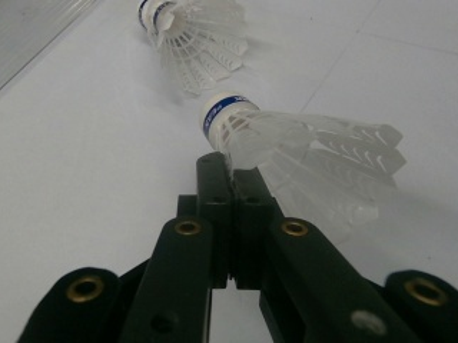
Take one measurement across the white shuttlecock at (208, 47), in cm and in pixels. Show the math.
Physical size ≈ 7.0 cm
Opposite edges: (155, 47), (246, 47)
Size in pixels = 246 - 155 = 91 px
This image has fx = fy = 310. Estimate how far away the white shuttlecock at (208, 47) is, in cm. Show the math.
Distance = focal length * physical size / size in pixels = 310 * 7.0 / 91 = 23.8 cm
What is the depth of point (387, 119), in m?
0.175
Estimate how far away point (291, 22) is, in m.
0.230
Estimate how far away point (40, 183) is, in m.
0.219
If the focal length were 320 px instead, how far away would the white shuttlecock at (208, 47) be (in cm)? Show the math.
Distance = focal length * physical size / size in pixels = 320 * 7.0 / 91 = 24.6 cm
